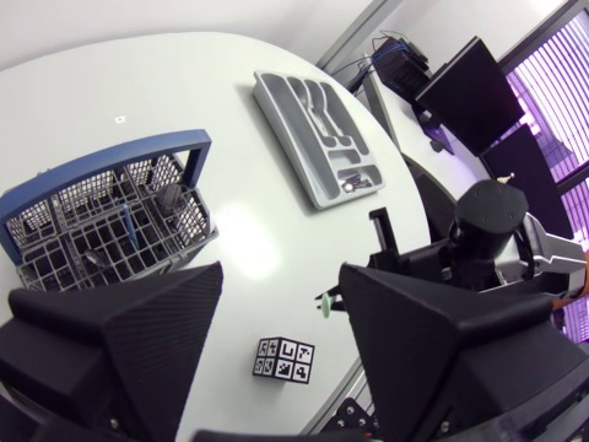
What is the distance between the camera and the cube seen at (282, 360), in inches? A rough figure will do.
13 inches

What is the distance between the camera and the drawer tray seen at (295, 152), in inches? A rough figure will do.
22 inches

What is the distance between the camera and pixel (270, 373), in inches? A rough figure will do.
13 inches

